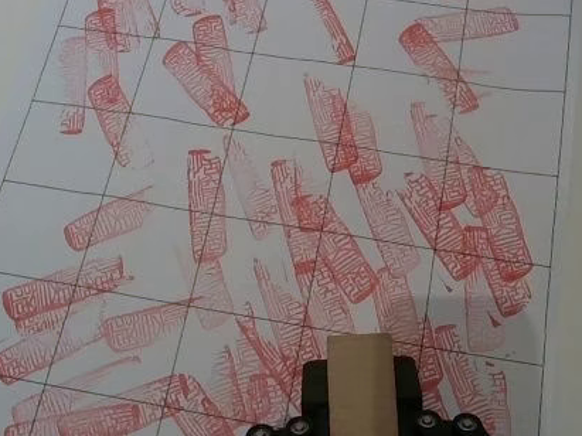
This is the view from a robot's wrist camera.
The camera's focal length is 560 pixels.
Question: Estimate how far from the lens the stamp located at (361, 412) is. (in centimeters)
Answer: 14.7 cm

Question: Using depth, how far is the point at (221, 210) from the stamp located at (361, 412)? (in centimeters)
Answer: 8.8 cm

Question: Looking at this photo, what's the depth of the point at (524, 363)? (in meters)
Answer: 0.174 m

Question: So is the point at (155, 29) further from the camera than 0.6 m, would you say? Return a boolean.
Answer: false

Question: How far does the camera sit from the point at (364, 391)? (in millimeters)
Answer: 149 mm

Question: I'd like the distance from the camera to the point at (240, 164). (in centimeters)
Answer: 20.4 cm

